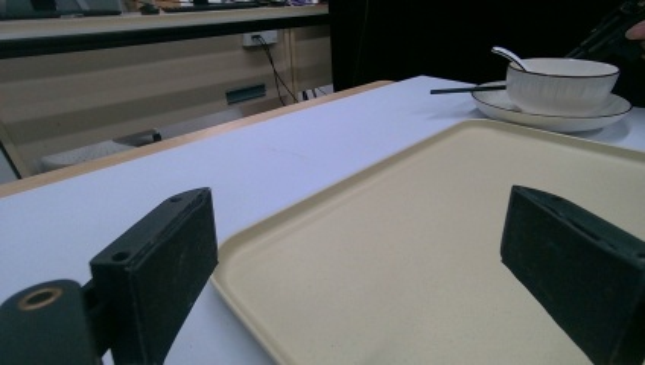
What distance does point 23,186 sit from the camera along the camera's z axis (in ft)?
1.218

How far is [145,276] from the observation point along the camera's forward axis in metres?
0.061

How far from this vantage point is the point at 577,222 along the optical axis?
0.238 feet

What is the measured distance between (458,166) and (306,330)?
0.233 meters

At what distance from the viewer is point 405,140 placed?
398mm

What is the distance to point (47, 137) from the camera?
1130 mm

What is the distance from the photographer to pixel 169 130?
1.411 m

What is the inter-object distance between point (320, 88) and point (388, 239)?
1559 millimetres

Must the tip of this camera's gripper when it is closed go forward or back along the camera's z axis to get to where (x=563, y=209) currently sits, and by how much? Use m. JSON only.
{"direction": "back", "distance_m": 0.035}

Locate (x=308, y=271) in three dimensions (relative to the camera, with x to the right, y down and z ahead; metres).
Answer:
(-0.010, 0.057, 0.214)

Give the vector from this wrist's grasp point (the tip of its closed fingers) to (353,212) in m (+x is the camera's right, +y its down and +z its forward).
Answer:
(0.016, 0.016, 0.155)

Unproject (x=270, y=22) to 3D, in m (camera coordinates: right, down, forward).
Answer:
(-0.207, -0.632, 1.291)

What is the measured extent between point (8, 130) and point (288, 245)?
130.4cm

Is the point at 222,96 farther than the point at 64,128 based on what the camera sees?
Yes

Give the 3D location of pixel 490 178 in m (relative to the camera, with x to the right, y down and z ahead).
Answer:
(0.156, -0.004, 0.306)

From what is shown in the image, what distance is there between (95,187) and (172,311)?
32.1 centimetres

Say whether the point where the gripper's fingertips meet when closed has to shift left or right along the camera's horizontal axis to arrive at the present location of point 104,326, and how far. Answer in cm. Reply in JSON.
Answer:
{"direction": "left", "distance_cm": 4.8}

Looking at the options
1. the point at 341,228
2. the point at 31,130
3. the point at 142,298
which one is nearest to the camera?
the point at 142,298

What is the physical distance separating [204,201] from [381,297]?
13.9cm

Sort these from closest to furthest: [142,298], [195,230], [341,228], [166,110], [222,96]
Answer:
1. [142,298]
2. [195,230]
3. [341,228]
4. [166,110]
5. [222,96]

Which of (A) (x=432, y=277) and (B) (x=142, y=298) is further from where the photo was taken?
(A) (x=432, y=277)

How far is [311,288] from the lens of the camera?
0.660ft

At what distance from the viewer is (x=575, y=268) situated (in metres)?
0.071

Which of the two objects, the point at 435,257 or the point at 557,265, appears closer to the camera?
the point at 557,265

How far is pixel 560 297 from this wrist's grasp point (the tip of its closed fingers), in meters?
0.062

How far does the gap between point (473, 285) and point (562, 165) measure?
207 mm

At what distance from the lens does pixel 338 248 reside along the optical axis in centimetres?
23.2
